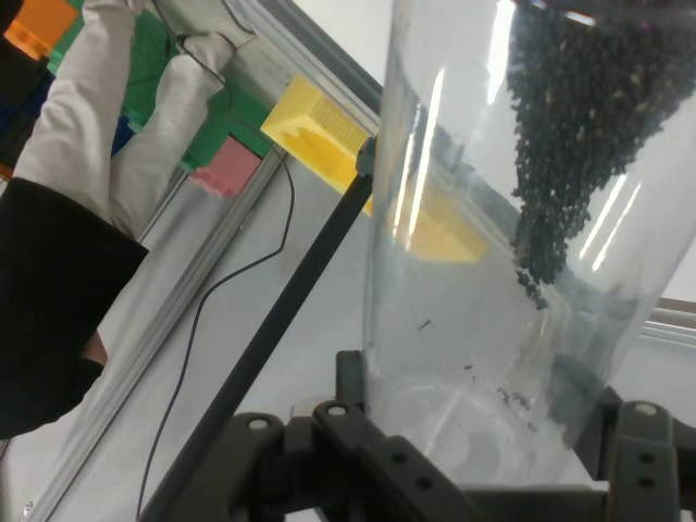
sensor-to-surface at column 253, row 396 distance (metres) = 1.6
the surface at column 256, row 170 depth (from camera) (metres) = 2.5
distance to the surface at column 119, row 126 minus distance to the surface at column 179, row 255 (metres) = -0.4
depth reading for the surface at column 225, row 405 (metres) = 0.6
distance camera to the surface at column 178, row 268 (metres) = 2.7
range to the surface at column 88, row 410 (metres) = 2.3
